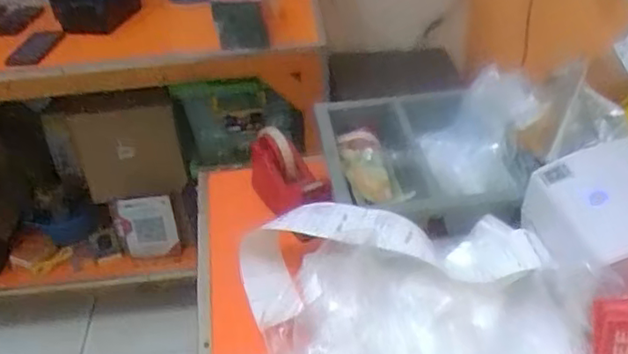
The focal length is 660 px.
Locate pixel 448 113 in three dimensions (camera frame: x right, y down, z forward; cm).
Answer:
(19.0, -9.0, 92.9)

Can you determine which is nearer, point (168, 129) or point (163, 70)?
point (163, 70)

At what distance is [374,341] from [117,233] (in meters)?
1.044

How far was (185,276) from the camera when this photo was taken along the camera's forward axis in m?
1.551

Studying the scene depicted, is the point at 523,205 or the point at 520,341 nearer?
the point at 520,341

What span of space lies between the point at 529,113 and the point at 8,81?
2.602ft

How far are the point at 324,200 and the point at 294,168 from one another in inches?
3.20

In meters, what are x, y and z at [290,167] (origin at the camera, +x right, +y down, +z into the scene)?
(-0.030, -0.012, 0.856)

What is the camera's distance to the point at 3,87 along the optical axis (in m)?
1.044

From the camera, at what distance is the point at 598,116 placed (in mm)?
798

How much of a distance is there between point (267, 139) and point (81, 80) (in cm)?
39.6

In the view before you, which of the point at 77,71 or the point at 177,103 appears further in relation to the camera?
the point at 177,103

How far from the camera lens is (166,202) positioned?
1.493 m

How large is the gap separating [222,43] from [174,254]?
55.9cm

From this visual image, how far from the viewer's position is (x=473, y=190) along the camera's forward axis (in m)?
0.812

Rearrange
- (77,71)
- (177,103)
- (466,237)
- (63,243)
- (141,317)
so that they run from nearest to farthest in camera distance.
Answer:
(466,237) → (77,71) → (177,103) → (63,243) → (141,317)

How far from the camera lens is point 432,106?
3.055 feet

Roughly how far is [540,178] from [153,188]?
95.6cm

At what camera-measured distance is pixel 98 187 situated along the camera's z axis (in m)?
1.468

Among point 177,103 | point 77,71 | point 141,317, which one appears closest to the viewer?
point 77,71

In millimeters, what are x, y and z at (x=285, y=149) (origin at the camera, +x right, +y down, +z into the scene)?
(-37, -36, 846)

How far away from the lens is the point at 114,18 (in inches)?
45.94

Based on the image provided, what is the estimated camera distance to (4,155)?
4.545 ft
